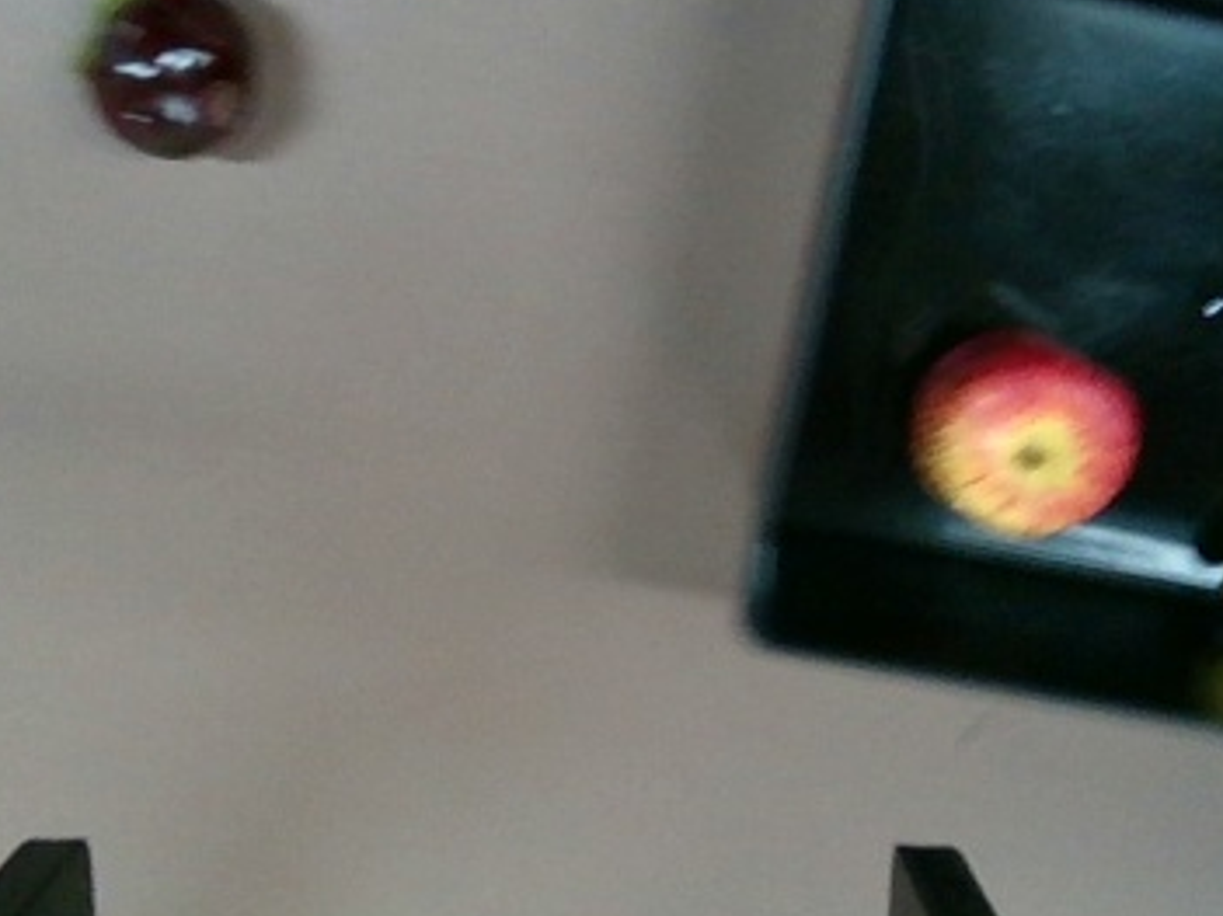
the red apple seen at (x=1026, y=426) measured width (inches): 3.0
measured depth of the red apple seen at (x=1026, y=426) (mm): 448
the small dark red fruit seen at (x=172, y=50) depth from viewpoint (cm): 45.3
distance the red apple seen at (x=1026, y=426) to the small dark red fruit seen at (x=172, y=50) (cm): 31.2
